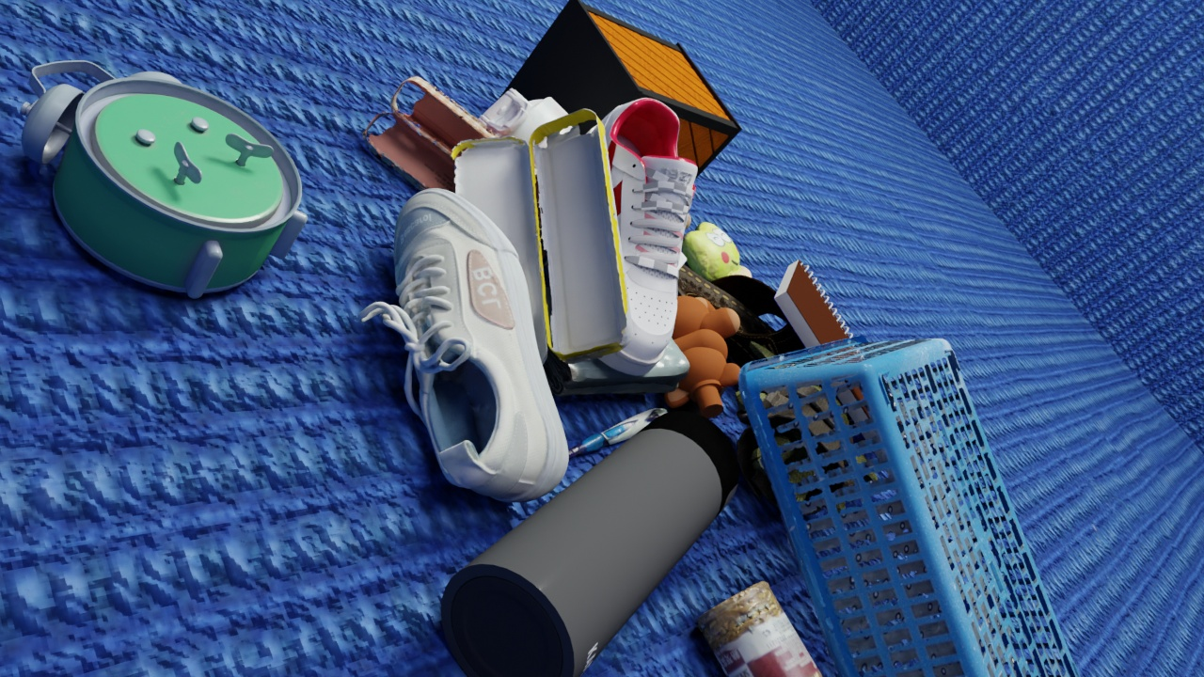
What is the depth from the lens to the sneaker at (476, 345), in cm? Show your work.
Edges: (401, 211), (549, 491)
Real span across the line of sight ≈ 20.5 cm
Apparent span = √((549 − 401)² + (491 − 211)²) = 317 px
Focal length ≈ 860 px
Distance = focal length × real span ÷ apparent span = 860 × 20.5 ÷ 317 = 55.6 cm
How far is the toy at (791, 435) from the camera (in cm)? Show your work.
Edges: (778, 388), (778, 515)
Real span across the line of sight ≈ 11.3 cm
Apparent span = 515 − 388 = 127 px
Distance = focal length × real span ÷ apparent span = 860 × 11.3 ÷ 127 = 76.5 cm
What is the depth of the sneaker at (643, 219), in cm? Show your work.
Edges: (647, 97), (645, 374)
Real span across the line of sight ≈ 21.6 cm
Apparent span = √((647 − 645)² + (374 − 97)²) = 277 px
Distance = focal length × real span ÷ apparent span = 860 × 21.6 ÷ 277 = 67.1 cm
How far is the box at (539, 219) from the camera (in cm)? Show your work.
Edges: (537, 127), (589, 358)
Real span across the line of sight ≈ 17.7 cm
Apparent span = √((589 − 537)² + (358 − 127)²) = 237 px
Distance = focal length × real span ÷ apparent span = 860 × 17.7 ÷ 237 = 64.2 cm
